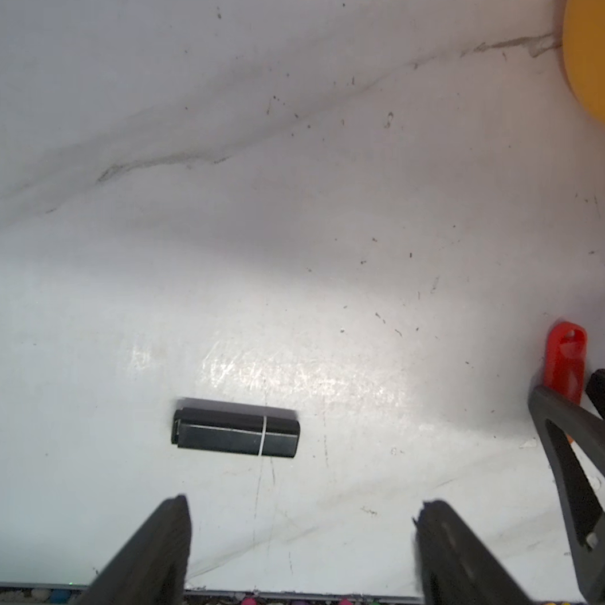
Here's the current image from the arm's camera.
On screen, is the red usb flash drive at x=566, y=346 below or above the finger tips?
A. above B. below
A
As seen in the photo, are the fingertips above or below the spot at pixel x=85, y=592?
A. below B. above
B
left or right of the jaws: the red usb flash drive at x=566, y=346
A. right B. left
A
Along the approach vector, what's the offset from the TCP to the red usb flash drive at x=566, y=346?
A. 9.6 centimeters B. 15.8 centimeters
A
